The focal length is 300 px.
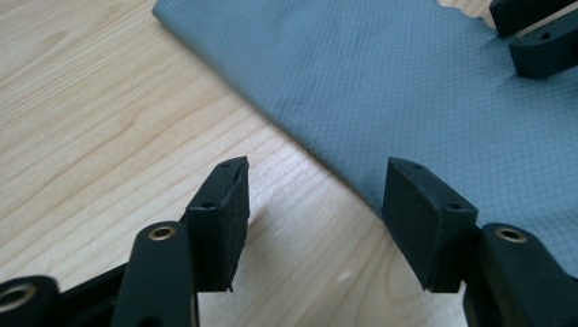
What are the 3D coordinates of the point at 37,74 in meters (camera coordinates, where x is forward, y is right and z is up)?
(0.162, -0.139, 0.050)

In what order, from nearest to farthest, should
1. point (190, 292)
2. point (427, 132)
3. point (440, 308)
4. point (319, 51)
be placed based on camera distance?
point (190, 292)
point (440, 308)
point (427, 132)
point (319, 51)

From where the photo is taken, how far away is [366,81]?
141mm

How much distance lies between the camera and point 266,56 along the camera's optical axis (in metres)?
0.153

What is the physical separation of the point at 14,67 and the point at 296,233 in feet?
0.610

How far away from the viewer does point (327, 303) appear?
0.097 metres

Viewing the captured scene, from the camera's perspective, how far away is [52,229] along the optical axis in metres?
0.117

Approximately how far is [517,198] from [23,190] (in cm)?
19.5

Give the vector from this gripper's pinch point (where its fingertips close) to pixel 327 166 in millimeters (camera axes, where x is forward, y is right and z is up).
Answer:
(8, 6, 6)

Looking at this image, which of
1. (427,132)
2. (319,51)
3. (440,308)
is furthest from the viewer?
(319,51)

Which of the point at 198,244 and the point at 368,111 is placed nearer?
the point at 198,244

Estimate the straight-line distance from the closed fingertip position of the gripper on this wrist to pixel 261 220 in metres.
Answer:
0.025

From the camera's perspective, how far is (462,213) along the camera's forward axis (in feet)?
0.211

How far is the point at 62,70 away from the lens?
0.163 meters

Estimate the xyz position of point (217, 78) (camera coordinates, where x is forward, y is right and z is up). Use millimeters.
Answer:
(151, -37, 44)

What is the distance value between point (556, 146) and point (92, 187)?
0.192m

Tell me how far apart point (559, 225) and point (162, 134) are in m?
0.152

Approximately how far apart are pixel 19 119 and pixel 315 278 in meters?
0.163

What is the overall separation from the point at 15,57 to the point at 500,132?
0.256m

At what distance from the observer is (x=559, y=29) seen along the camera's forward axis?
0.119 metres

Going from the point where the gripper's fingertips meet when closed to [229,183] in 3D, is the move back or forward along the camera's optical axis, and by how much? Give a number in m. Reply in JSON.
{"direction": "back", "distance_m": 0.035}

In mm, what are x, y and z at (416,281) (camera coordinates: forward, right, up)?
(98, 43, -39)

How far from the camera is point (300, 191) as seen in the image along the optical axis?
11.7 cm

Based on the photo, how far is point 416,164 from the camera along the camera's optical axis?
0.087 meters

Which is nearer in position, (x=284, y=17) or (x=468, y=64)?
(x=468, y=64)

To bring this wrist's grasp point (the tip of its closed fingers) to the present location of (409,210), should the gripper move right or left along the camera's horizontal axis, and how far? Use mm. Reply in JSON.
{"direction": "right", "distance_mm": 23}

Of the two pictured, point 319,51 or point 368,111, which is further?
point 319,51
